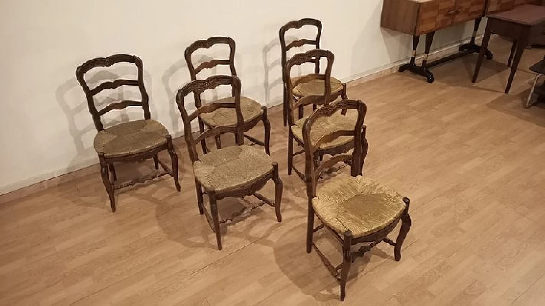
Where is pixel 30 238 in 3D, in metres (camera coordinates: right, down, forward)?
(-1.53, 0.54, 2.59)

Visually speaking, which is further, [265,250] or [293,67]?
[293,67]

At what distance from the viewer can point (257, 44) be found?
140 inches

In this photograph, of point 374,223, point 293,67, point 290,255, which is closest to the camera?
point 374,223

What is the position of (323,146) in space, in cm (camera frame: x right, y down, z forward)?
(32, -4, 258)

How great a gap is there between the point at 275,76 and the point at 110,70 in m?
1.48

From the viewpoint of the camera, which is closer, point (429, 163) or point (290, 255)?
point (290, 255)

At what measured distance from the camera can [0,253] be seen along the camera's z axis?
248 cm

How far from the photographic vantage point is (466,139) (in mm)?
3443

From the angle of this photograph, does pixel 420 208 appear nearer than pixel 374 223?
No

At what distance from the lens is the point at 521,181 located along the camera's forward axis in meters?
2.95

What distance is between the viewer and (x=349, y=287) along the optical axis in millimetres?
2215

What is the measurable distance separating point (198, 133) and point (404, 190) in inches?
70.1

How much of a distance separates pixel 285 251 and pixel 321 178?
74 cm

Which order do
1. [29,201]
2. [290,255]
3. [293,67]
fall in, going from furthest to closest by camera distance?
[293,67], [29,201], [290,255]

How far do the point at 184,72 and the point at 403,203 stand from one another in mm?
2038

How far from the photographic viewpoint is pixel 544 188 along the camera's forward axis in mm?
2875

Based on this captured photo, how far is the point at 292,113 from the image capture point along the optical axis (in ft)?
9.40

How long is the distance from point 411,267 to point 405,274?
0.07 m

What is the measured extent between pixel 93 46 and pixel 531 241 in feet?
10.1

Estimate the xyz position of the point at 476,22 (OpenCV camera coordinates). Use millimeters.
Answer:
(2376, -1525, 4785)

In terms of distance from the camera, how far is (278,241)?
2.51 metres

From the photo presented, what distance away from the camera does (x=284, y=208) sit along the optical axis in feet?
9.07
